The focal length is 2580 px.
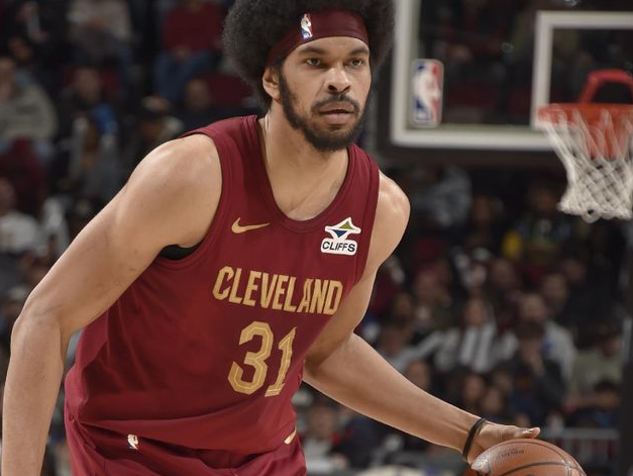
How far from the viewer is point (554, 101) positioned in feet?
38.6

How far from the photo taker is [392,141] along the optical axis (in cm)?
1157

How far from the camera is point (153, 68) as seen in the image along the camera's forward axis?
22.0 metres

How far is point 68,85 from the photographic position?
21117mm

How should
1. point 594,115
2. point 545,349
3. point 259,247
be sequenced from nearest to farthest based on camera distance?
1. point 259,247
2. point 594,115
3. point 545,349

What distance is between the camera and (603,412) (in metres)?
17.5

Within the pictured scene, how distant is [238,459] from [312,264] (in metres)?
0.54

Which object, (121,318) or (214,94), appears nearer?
(121,318)

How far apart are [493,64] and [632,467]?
206cm

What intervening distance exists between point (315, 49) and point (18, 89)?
15.0m

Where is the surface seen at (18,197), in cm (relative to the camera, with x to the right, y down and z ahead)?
(-236, -32, 2041)

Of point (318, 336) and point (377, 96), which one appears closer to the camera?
point (318, 336)

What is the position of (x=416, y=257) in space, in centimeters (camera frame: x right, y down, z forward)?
(77, 15, 1982)

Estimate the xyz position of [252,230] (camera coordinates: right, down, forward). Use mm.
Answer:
(-145, -16, 5897)

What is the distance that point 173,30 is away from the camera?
846 inches

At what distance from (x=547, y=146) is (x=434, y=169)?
27.7 ft

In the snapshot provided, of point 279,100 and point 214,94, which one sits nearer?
point 279,100

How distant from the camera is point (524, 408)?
17300mm

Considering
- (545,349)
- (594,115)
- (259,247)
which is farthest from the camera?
(545,349)

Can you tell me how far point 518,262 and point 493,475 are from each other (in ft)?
42.7

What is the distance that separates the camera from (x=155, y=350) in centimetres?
599

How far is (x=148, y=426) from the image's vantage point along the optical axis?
601 centimetres

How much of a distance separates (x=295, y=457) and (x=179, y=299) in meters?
0.87
